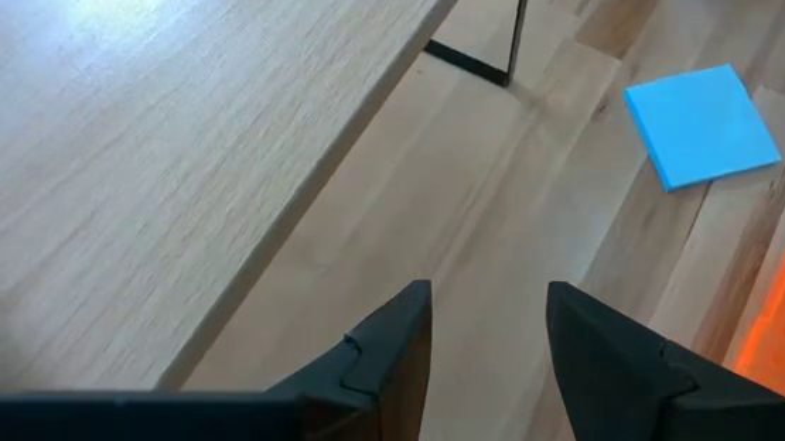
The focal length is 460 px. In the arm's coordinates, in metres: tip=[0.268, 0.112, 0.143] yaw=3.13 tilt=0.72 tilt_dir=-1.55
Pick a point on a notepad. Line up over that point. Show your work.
Notepad: at (709, 142)
Spot straight below the gripper: (482, 360)
Offset right in the picture ≈ 0.148 m
Offset up in the picture ≈ 0.134 m
Picture right, in the arm's axes = (cos(yaw), sin(yaw)) = (cos(3.13), sin(3.13)) = (-1.000, 0.012)
Picture up, in the arm's axes = (-sin(yaw), cos(yaw)) = (-0.012, -1.000)
Move = offset right * picture right + offset up * picture up = 0.148 * (-1.000, 0.012) + 0.134 * (-0.012, -1.000) = (-0.150, -0.132) m
Target = tip + move = (0.268, 0.112) + (-0.150, -0.132) = (0.118, -0.020) m
Distance to move = sqrt((-0.150)^2 + (-0.132)^2) = 0.200 m
Lined up before moving (within 0.02 m)? 0.200 >= 0.02, so no
